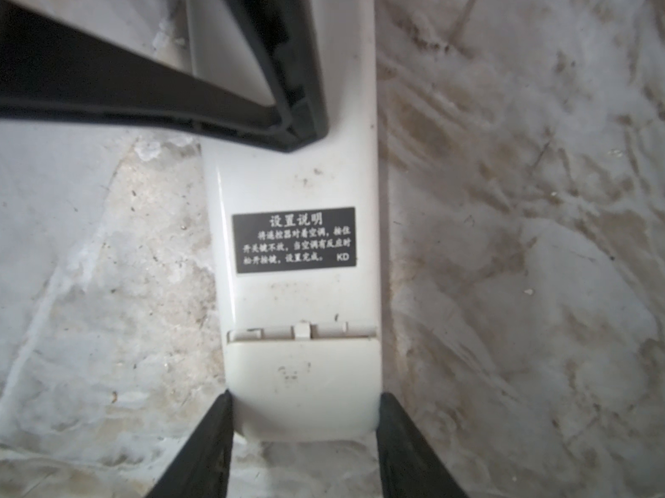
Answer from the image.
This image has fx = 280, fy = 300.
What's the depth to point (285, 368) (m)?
0.087 metres
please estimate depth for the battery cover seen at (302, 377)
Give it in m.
0.088 metres
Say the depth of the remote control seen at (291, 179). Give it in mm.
83 millimetres
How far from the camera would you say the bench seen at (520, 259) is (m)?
0.119 metres
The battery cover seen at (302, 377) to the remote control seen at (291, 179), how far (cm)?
5.6 centimetres
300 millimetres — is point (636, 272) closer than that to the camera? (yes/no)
yes
